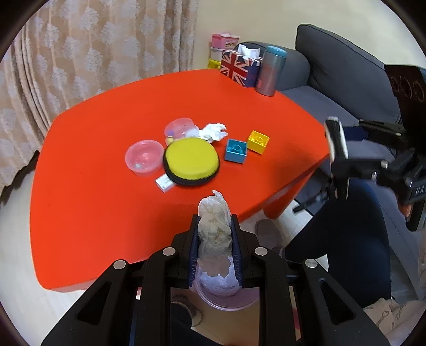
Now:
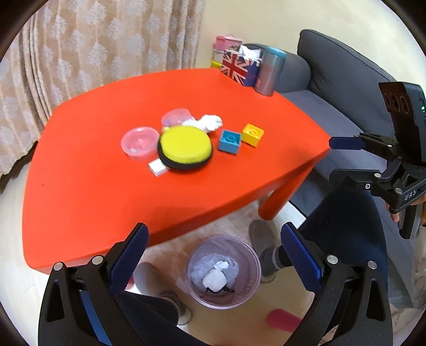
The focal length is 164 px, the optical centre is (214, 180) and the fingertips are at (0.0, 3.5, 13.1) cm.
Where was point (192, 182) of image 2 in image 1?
[200, 196]
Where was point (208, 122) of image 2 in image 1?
[212, 131]
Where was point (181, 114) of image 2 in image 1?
[184, 124]
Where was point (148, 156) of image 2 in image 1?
[154, 172]
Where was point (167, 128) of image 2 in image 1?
[171, 139]
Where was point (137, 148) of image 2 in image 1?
[142, 163]
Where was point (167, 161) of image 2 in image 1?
[174, 178]
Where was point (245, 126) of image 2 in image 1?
[250, 133]
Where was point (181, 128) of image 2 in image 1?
[186, 141]
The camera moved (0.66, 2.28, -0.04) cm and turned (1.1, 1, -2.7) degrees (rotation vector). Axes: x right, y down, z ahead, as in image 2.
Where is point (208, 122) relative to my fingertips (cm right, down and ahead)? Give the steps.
Match in image 1: (212, 131)
Lens distortion: too large to triangulate
Depth ~ 26.9 cm
Right of the camera ~ -1.2 cm
Down from the camera ~ -10.0 cm
Offset = (right, down, depth) - fingertips = (-1.2, -10.0, 26.9) - (0.0, 3.5, 13.1) = (-1.2, -13.5, 13.8) cm
Between the fingers? no
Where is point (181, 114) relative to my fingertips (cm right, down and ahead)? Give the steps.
Match in image 1: (184, 124)
Lens distortion: too large to triangulate
Depth ~ 25.6 cm
Right of the camera ~ -5.7 cm
Down from the camera ~ -11.1 cm
Offset = (right, down, depth) - fingertips = (-5.7, -11.1, 25.6) - (0.0, 3.5, 13.1) = (-5.7, -14.6, 12.5) cm
Between the fingers? no
